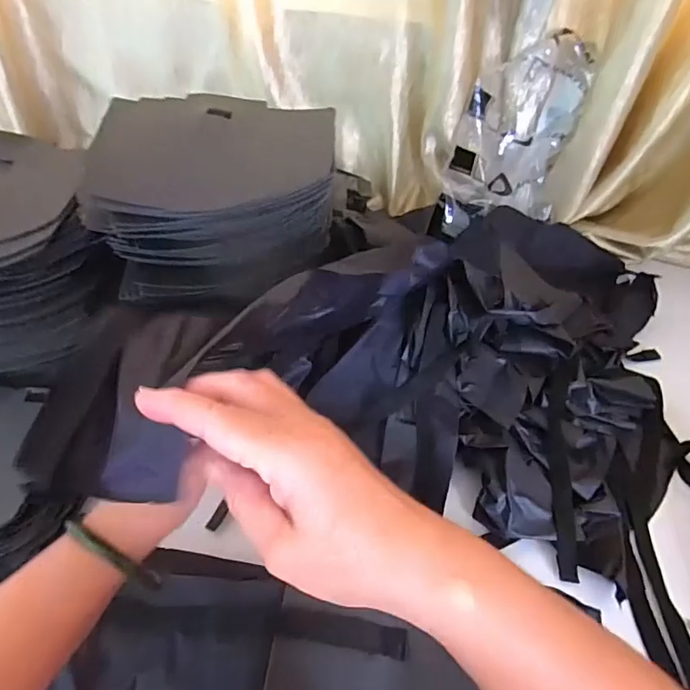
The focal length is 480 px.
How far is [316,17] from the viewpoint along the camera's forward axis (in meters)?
0.770

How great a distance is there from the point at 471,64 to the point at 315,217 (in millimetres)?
410

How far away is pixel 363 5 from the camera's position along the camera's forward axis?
2.469ft

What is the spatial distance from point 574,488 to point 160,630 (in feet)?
1.517

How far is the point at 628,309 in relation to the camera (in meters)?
0.787

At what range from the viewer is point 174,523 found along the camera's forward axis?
0.310 m

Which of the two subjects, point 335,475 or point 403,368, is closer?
point 335,475

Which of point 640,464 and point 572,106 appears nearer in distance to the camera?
point 640,464

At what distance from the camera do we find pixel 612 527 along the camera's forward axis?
53.4 centimetres

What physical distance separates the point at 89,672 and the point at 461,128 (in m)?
0.848

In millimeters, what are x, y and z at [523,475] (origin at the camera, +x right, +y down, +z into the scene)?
(210, 153, 567)

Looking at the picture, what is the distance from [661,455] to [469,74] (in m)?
0.613

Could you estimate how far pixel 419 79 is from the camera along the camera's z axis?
2.706 ft

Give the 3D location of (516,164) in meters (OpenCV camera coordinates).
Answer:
(0.305, -0.322, 0.857)

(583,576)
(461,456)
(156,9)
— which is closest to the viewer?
(583,576)

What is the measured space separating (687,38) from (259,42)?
2.097ft

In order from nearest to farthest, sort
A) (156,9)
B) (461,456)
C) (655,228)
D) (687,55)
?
1. (461,456)
2. (687,55)
3. (156,9)
4. (655,228)

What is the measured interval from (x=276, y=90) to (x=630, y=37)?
54.4 cm

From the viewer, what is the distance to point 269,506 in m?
0.209

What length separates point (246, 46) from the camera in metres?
0.797

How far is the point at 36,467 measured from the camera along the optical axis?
10.56 inches

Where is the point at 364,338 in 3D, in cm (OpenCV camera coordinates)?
(2.5, -0.9, 61.5)
